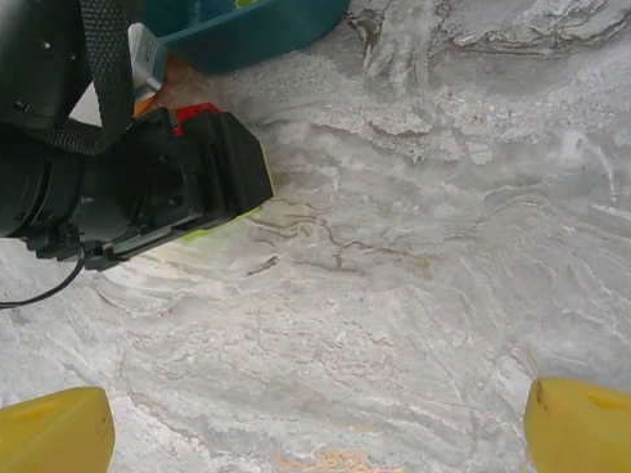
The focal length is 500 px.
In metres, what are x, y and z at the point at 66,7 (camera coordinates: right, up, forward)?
(-0.078, 0.072, 0.152)

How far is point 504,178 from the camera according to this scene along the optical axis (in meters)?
0.272

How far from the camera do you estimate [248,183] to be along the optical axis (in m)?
0.273

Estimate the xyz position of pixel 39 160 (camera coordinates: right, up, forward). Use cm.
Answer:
(-11.0, 3.1, 19.8)

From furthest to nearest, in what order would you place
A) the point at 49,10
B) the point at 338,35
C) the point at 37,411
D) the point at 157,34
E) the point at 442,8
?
the point at 157,34 > the point at 338,35 > the point at 442,8 > the point at 49,10 > the point at 37,411

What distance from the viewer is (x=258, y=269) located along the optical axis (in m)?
0.325

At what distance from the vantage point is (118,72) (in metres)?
0.177

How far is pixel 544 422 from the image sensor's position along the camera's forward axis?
89mm

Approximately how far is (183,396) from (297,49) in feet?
0.819

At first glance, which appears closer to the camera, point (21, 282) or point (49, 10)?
point (49, 10)

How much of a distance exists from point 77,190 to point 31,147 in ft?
0.086

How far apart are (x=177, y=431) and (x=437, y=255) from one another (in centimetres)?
19.7

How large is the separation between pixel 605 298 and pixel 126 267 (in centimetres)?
31.1

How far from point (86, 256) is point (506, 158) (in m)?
0.233

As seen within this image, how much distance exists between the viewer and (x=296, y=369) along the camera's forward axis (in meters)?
0.298

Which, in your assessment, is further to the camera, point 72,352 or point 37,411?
point 72,352

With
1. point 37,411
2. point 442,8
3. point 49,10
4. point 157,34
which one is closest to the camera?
point 37,411

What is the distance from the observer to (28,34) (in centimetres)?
15.1

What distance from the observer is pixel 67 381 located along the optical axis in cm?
37.4

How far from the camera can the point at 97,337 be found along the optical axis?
37.1cm

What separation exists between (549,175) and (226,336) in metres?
0.213

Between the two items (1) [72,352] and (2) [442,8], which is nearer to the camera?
(2) [442,8]

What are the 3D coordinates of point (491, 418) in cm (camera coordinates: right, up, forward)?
(8.6, -8.9, 24.8)
